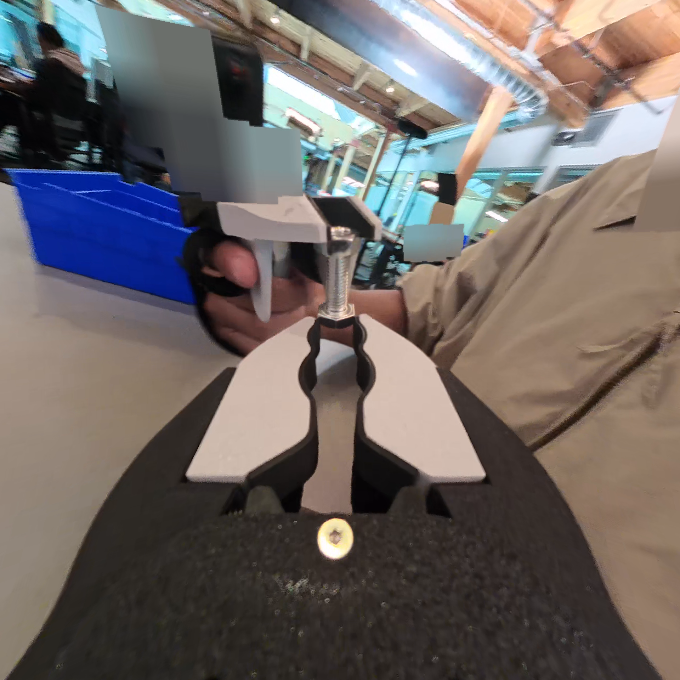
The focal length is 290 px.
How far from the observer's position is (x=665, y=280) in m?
0.228

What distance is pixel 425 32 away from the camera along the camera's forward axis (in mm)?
2809

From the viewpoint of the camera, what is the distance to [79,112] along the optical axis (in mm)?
2617

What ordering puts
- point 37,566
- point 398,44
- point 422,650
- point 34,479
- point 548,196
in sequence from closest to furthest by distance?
point 422,650
point 37,566
point 34,479
point 548,196
point 398,44

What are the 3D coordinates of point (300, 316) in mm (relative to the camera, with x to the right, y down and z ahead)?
(-28, -17, 201)

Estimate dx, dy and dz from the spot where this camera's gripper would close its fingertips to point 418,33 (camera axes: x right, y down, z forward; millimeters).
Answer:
(787, -3049, 2703)

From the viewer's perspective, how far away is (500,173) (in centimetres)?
456.1

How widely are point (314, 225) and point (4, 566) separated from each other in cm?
21.3

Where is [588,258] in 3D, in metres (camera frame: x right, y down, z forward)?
(0.244, -0.080, 0.280)

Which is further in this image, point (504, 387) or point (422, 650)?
point (504, 387)

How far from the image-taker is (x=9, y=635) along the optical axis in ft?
0.392

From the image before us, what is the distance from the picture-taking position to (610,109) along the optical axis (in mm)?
3293

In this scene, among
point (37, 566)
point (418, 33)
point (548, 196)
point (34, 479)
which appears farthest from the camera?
point (418, 33)

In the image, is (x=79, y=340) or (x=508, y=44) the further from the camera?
(x=508, y=44)

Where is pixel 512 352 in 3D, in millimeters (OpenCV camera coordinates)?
(180, 13, 298)

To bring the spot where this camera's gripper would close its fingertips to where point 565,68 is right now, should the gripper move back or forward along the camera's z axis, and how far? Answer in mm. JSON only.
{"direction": "forward", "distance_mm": 3147}

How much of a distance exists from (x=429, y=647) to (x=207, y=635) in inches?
1.19

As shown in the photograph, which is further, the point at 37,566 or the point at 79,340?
the point at 79,340

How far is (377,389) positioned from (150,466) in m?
0.060

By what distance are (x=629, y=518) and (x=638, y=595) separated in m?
0.042

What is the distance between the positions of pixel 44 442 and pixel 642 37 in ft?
16.508

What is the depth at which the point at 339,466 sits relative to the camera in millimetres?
258

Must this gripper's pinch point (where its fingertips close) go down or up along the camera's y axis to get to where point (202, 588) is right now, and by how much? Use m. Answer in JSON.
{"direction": "down", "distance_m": 0.047}

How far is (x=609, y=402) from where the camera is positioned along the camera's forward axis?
0.746 ft

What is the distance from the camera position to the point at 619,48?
9.703 ft

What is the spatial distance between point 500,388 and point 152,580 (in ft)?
1.041

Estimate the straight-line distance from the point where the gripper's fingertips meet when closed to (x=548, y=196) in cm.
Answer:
35.9
